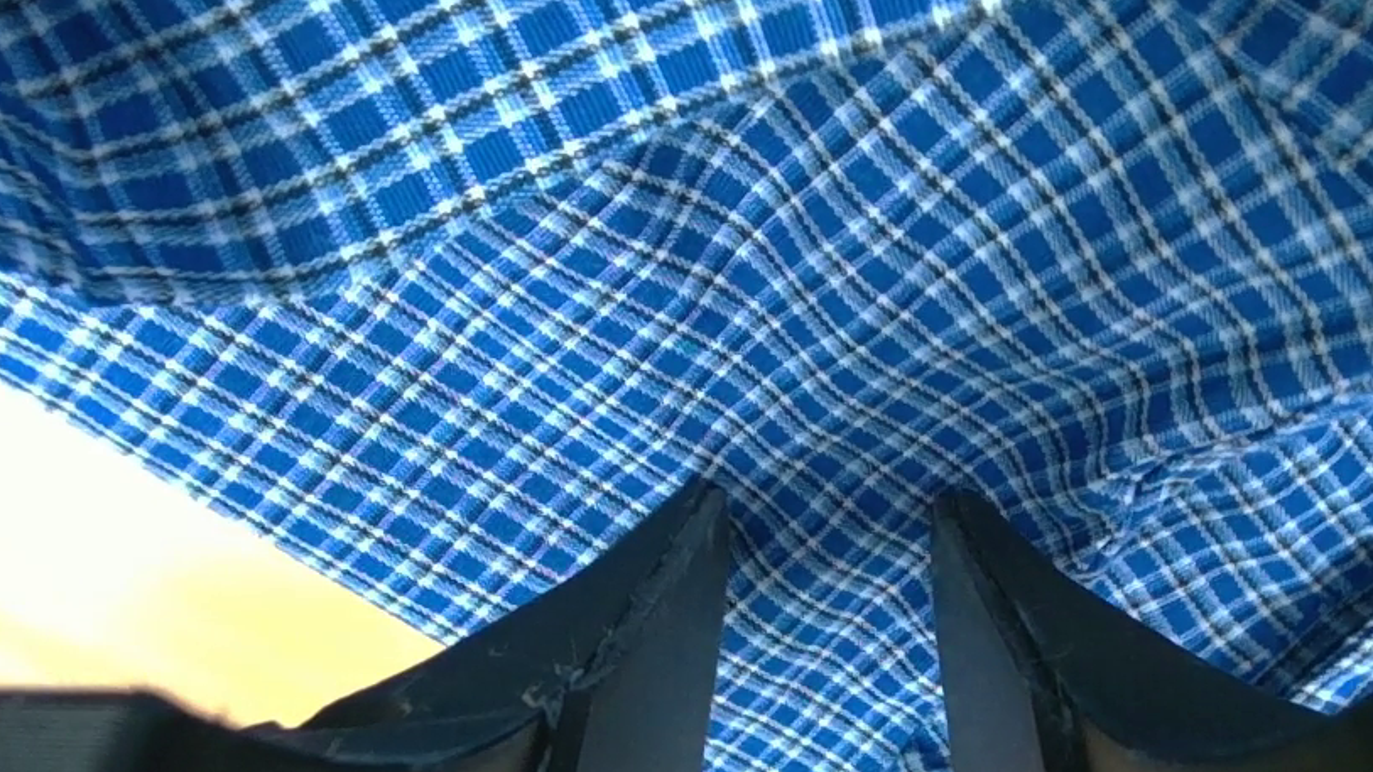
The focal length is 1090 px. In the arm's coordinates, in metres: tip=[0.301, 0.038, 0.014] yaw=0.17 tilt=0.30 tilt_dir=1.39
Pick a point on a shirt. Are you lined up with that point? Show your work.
Shirt: at (1230, 166)
Going straight down, the gripper lands at: (814, 485)
Error right in the picture ≈ 0.050 m
Error up in the picture ≈ 0.046 m
Picture right, in the arm's axes = (cos(yaw), sin(yaw)) = (cos(0.17), sin(0.17)) = (0.986, 0.169)
Picture up, in the arm's axes = (-sin(yaw), cos(yaw)) = (-0.169, 0.986)
Move = error right * picture right + error up * picture up = 0.050 * (0.986, 0.169) + 0.046 * (-0.169, 0.986) = (0.042, 0.054) m
Goal = tip + move = (0.301, 0.038) + (0.042, 0.054) = (0.343, 0.092) m
Length of the move = sqrt(0.042^2 + 0.054^2) = 0.068 m
Lined up (within 0.02 m)? 0.068 >= 0.02, so no
